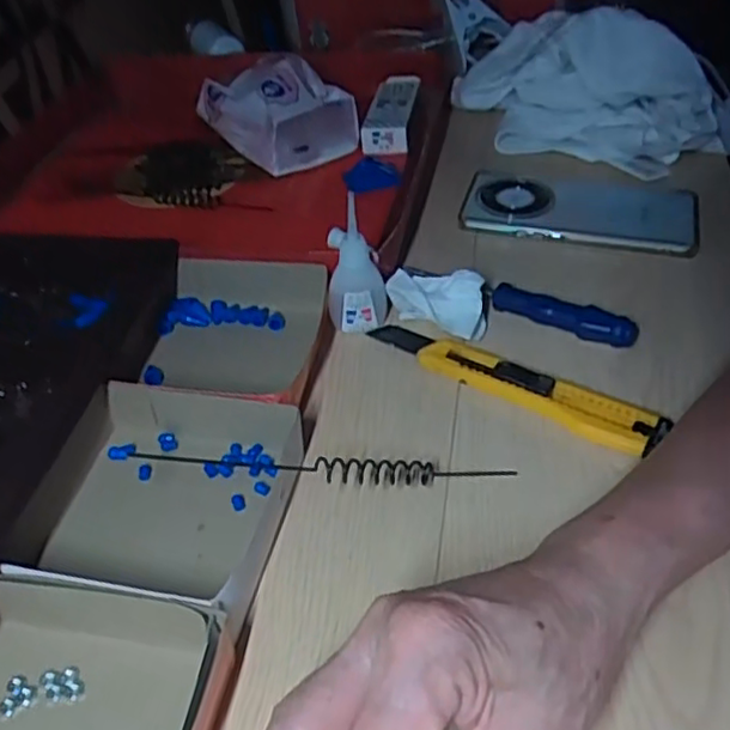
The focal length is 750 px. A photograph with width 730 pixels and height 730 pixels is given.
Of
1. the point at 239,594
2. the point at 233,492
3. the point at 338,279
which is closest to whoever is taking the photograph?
the point at 239,594

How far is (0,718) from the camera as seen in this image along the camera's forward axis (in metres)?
0.30

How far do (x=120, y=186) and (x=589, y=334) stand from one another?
1.348 feet

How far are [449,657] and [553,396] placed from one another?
0.675 ft

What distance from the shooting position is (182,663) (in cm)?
31.2

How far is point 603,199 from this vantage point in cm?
54.3

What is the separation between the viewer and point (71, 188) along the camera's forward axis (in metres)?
0.64

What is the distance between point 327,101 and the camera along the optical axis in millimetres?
601

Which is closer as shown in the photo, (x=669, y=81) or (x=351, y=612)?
(x=351, y=612)

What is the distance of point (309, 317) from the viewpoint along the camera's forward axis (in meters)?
0.47

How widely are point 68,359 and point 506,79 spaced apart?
1.420 ft

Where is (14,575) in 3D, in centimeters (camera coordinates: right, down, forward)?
(-14.6, 8.7, 31.0)

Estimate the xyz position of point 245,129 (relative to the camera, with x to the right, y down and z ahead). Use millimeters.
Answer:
(-97, -191, 606)

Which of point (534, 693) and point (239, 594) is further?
point (239, 594)

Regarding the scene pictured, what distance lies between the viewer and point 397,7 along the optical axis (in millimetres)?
918

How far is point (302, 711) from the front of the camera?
23.2 centimetres

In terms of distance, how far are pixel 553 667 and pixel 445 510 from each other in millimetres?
131

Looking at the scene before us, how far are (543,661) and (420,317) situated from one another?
252mm

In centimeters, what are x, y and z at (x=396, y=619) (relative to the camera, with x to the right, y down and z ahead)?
(1.0, 8.1, 23.8)

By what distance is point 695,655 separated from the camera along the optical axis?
303 mm

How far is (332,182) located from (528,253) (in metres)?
0.17

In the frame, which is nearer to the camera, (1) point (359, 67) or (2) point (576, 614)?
(2) point (576, 614)

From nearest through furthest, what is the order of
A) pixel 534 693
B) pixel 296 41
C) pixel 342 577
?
pixel 534 693, pixel 342 577, pixel 296 41
